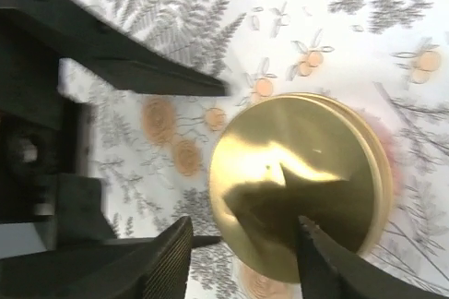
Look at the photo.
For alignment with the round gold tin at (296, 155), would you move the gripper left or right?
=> I'm going with right.
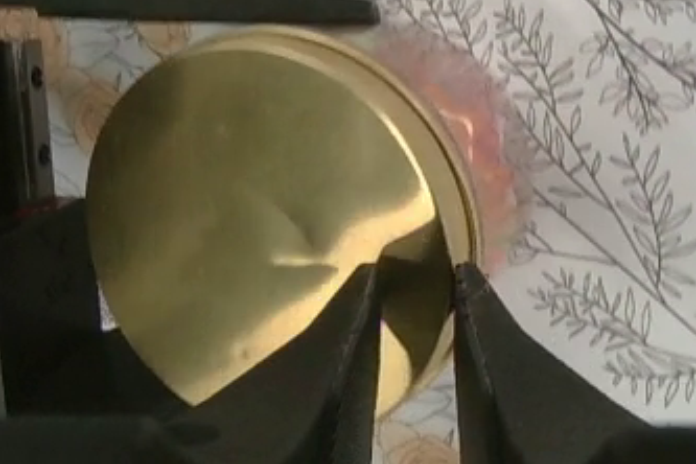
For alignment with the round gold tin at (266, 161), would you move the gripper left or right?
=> I'm going with left.
